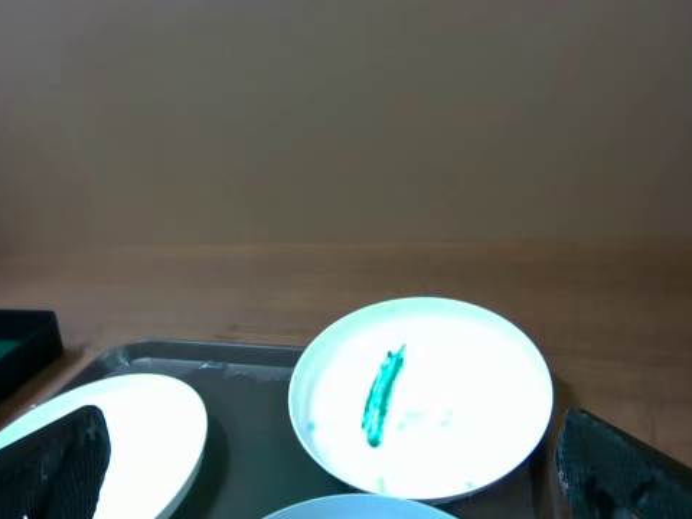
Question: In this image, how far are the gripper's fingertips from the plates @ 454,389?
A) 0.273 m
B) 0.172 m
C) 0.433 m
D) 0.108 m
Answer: A

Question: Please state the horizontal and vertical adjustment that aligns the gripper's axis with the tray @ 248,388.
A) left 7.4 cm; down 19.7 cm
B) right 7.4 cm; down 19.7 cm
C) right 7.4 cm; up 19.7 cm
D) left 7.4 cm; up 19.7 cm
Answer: A

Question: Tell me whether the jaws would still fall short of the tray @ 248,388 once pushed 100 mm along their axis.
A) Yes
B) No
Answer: A

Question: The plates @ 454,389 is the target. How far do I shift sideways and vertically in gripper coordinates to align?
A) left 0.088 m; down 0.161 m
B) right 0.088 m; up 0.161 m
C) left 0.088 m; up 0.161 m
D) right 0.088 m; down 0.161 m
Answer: D

